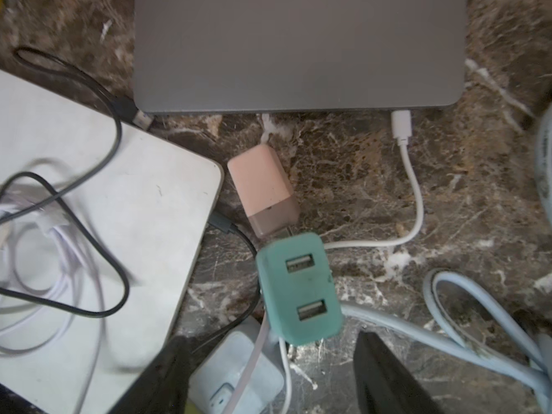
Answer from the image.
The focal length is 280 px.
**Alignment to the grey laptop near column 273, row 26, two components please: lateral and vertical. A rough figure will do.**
Left: 0 cm, up: 10 cm.

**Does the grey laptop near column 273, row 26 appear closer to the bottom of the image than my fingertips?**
No.

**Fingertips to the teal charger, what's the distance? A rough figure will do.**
5 cm.

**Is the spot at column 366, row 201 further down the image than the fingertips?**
No.

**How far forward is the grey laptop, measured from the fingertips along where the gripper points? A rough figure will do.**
14 cm.

